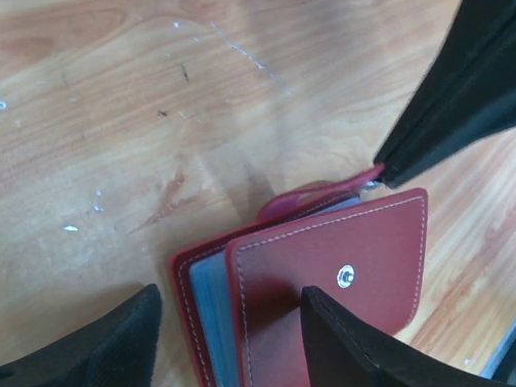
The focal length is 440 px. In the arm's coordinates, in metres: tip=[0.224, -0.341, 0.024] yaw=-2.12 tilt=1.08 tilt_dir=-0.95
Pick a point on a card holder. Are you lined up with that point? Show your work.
Card holder: at (347, 250)
Going straight down, the gripper lands at: (227, 293)
Offset right in the picture ≈ 0.045 m
Offset up in the picture ≈ 0.017 m
Picture right, in the arm's axes = (cos(yaw), sin(yaw)) = (cos(-2.12), sin(-2.12)) = (-0.522, -0.853)
Picture up, in the arm's axes = (-sin(yaw), cos(yaw)) = (0.853, -0.522)
Move = offset right × picture right + offset up × picture up = 0.045 × (-0.522, -0.853) + 0.017 × (0.853, -0.522) = (-0.009, -0.047) m
Target = tip + move = (0.224, -0.341) + (-0.009, -0.047) = (0.215, -0.388) m
Length of the move = √((-0.009)² + (-0.047)²) = 0.048 m
Lined up (within 0.02 m)? 0.048 ≥ 0.02, so no
